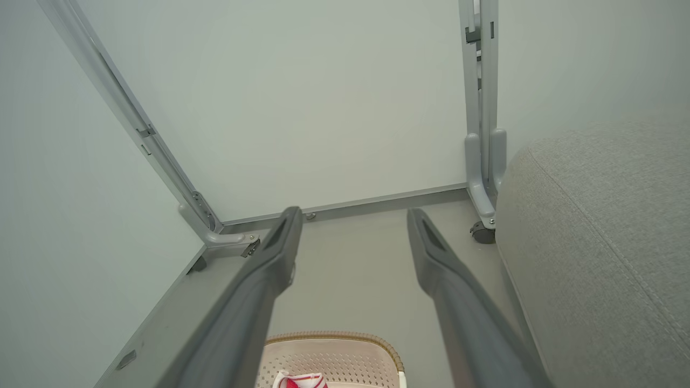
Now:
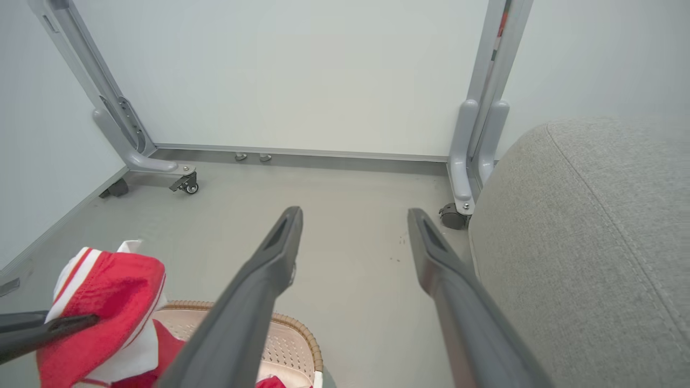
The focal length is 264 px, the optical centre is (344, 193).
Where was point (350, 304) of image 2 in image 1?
[411, 324]
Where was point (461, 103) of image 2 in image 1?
[464, 137]
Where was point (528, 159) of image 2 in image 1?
[518, 174]
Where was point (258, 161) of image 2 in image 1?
[305, 220]
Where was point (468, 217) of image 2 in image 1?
[494, 230]
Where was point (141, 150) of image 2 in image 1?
[213, 229]
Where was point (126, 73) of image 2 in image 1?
[197, 172]
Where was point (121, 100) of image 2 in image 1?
[194, 193]
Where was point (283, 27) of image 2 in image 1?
[311, 115]
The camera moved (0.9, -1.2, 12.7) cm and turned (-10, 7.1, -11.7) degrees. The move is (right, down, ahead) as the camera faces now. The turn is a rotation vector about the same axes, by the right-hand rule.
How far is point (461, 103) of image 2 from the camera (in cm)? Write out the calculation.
Match in image 1: (464, 137)
Lens distortion: small
Corrected for the turn = (464, 137) rotated by (10, -7.1, 11.7) degrees = (444, 114)
Shift in x = 444 − 461 = -17 px
Pixels from centre = 444 − 344 = 100 px
Depth = (focal length × move right − pixels from centre × move ahead) / shift = (264 × 0.9 − 100 × 12.7) / (-17) = (237.6 − 1270) / (-17) = -1032.4 / (-17) = 60.7 cm
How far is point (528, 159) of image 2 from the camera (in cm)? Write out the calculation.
Match in image 1: (518, 174)
Lens distortion: small
Corrected for the turn = (518, 174) rotated by (10, -7.1, 11.7) degrees = (482, 161)
Shift in x = 482 − 528 = -46 px
Pixels from centre = 482 − 344 = 138 px
Depth = (focal length × move right − pixels from centre × move ahead) / shift = (264 × 0.9 − 138 × 12.7) / (-46) = (237.6 − 1752.6) / (-46) = -1515 / (-46) = 32.9 cm
